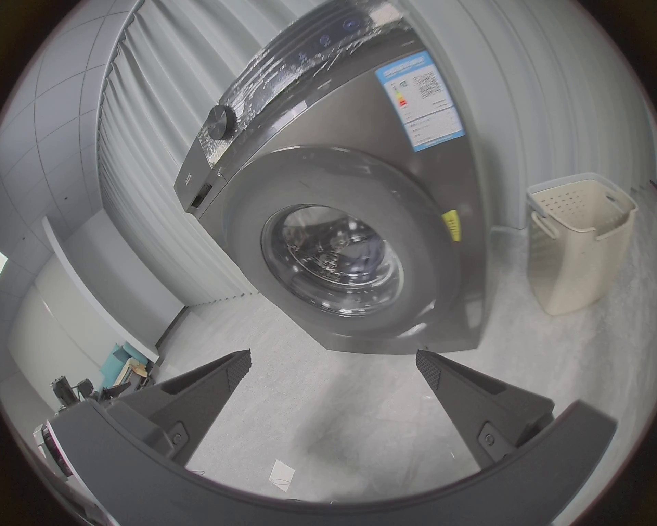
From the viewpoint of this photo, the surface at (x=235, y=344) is 1201 millimetres away.
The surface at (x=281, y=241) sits 419 millimetres from the camera.
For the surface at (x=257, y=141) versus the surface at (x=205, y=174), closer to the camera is the surface at (x=257, y=141).
